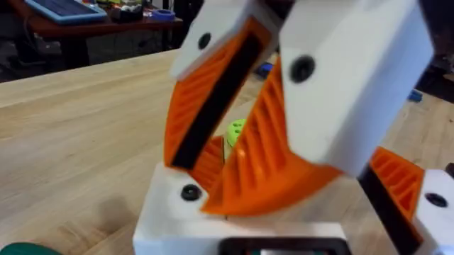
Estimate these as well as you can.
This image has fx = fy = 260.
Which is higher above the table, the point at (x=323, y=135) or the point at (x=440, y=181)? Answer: The point at (x=323, y=135)
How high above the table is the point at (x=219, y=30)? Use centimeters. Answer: 24.2 cm
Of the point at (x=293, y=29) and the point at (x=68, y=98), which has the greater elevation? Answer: The point at (x=293, y=29)
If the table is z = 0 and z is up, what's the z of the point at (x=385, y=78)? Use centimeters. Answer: 25.2 cm
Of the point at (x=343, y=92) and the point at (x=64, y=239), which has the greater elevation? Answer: The point at (x=343, y=92)
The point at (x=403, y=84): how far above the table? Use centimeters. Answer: 25.0 cm
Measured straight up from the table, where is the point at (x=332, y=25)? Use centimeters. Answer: 25.8 cm
